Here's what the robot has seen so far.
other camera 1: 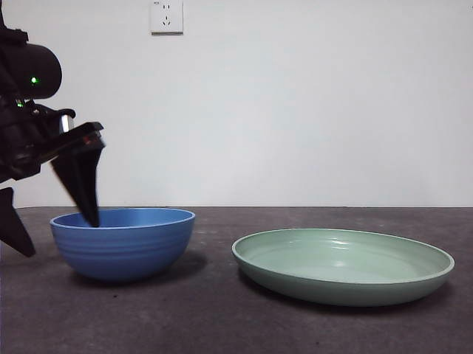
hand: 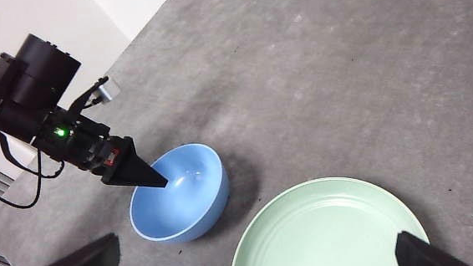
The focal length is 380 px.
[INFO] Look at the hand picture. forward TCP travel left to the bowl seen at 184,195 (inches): 14.2
